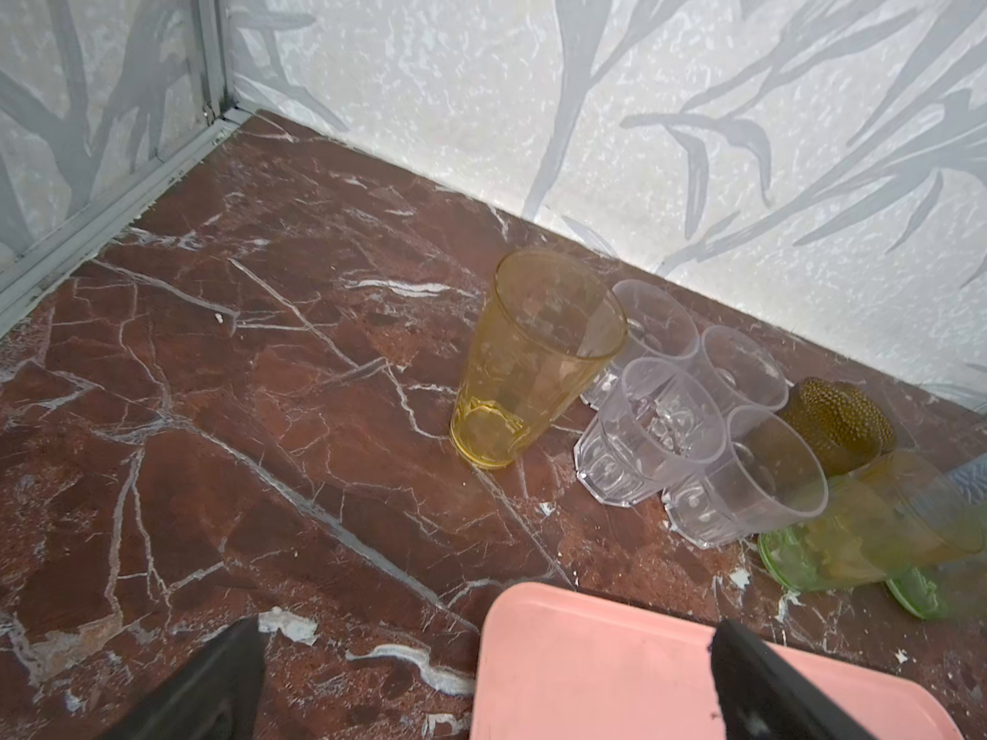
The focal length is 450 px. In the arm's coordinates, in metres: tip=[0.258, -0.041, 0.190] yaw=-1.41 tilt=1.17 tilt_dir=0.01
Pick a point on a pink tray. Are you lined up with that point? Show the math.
Pink tray: pixel (596, 700)
Going straight down, the gripper lands at: (365, 727)
Error right in the image ≈ 0.135 m
Error up in the image ≈ 0.014 m
Image right, in the arm's axes = (cos(yaw), sin(yaw)) = (cos(-1.41), sin(-1.41)) = (0.160, -0.987)
Image up, in the arm's axes = (-sin(yaw), cos(yaw)) = (0.987, 0.160)
Move = error right × image right + error up × image up = 0.135 × (0.160, -0.987) + 0.014 × (0.987, 0.160) = (0.035, -0.131) m
Target = tip + move = (0.258, -0.041) + (0.035, -0.131) = (0.293, -0.172) m
Length of the move = √(0.035² + (-0.131)²) = 0.136 m
Lined up (within 0.02 m)? 0.136 ≥ 0.02, so no
